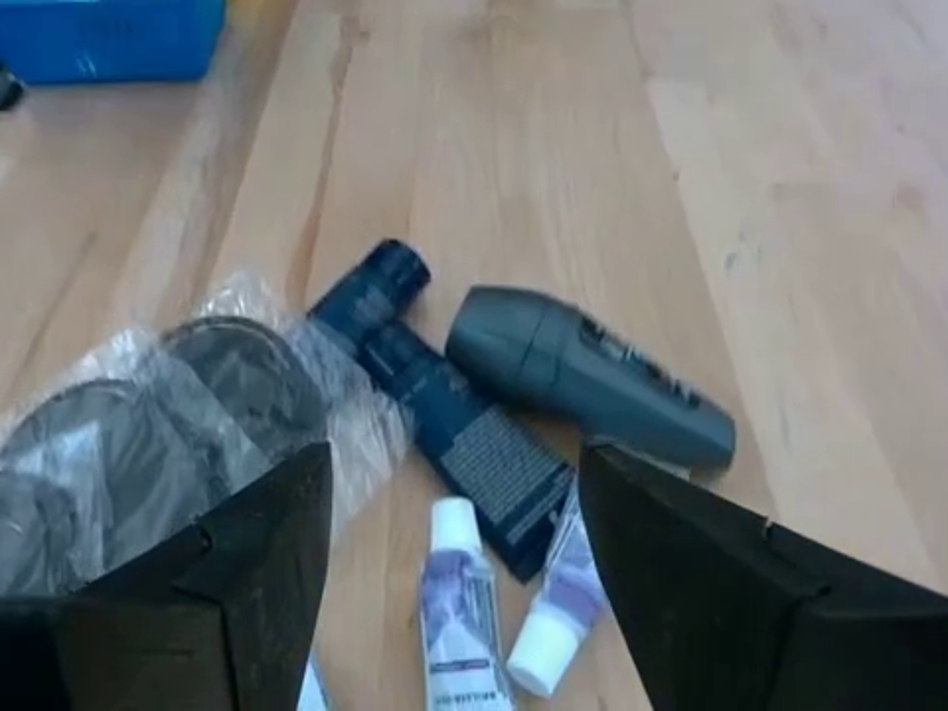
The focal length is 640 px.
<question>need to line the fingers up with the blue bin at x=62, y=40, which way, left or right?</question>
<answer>left</answer>
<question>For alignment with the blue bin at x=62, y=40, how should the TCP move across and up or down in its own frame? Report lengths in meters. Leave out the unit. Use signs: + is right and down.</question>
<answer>(-0.212, -0.102)</answer>
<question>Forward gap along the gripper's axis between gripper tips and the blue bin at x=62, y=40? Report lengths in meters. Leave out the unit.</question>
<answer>0.332</answer>
